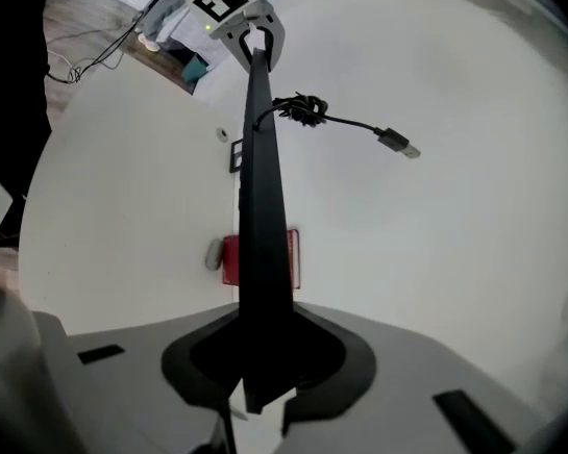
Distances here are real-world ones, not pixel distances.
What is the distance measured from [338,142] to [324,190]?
0.167 m

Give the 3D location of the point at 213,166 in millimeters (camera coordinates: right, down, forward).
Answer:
(-253, -222, 513)

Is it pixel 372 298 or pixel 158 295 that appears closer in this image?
pixel 158 295

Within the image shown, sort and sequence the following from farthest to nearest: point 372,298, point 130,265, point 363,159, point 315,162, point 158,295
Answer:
point 315,162 > point 363,159 > point 372,298 > point 158,295 > point 130,265

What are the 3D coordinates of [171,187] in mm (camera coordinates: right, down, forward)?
(-308, -109, 365)

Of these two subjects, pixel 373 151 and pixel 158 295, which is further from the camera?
pixel 373 151

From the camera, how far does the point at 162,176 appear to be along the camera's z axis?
339 millimetres

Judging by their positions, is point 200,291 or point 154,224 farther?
point 200,291

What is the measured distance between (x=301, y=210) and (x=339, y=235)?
0.135m

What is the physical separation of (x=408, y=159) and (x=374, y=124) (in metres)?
0.151

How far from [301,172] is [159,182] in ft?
1.379

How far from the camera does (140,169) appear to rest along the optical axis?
283mm

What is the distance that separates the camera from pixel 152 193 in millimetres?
315

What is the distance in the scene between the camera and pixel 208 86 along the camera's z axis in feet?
3.020

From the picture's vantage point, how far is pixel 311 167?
1.601 ft

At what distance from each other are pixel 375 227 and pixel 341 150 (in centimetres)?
25.4

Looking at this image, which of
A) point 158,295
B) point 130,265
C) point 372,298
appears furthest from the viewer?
point 372,298

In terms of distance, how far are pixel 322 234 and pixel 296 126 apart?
1.339 ft

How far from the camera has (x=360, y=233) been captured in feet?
1.319

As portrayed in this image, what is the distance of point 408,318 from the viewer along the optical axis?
1.026ft

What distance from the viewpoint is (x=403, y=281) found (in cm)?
33.6

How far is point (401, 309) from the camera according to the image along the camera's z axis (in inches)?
12.77

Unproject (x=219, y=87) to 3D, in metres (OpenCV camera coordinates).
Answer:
(-0.435, -0.983, 0.836)
